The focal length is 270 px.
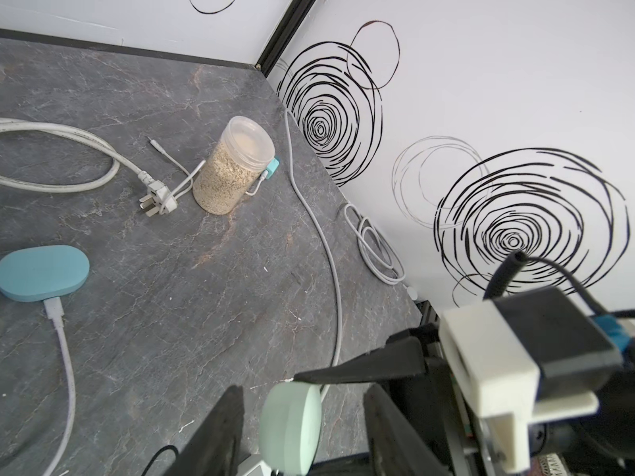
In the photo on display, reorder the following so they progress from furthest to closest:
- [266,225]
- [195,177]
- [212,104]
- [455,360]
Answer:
[212,104] > [266,225] > [195,177] > [455,360]

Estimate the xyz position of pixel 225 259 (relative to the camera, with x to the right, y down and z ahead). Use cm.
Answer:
(-13.1, 2.9, 36.7)

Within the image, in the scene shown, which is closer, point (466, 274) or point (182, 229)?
point (182, 229)

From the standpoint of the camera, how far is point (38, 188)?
24.7 centimetres

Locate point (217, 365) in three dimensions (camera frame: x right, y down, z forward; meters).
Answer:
(-0.117, 0.138, 0.301)

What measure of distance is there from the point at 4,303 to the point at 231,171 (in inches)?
9.16

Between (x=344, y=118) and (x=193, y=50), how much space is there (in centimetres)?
35.5

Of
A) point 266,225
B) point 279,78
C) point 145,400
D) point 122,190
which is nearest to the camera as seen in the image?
point 145,400

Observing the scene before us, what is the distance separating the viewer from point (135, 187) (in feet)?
1.062

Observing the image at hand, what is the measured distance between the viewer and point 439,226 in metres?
0.651

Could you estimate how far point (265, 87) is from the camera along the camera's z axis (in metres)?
0.642

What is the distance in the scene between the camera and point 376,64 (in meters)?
0.598

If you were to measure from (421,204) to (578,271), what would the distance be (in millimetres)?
320

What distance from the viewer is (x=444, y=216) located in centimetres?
63.9

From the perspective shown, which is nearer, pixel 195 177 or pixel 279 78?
pixel 195 177

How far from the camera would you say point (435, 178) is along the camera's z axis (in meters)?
0.620

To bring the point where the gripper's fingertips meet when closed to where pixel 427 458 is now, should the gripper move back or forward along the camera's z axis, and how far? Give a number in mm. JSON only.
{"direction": "back", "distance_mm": 32}

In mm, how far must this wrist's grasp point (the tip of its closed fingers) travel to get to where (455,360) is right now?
62

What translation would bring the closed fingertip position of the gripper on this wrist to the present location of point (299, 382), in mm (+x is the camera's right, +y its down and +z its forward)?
(-6, 30, 65)

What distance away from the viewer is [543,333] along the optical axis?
99 mm

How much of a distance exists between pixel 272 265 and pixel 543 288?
13.87 inches

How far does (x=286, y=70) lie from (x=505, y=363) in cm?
75.9

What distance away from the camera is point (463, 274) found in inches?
26.19

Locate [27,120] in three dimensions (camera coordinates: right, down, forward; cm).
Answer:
(-31.6, -12.0, 27.3)

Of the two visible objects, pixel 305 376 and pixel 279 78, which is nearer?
pixel 305 376

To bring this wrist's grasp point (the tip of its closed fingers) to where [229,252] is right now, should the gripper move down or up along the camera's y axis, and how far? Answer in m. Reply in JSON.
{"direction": "up", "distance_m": 0.032}

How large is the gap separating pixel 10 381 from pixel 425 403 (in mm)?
304
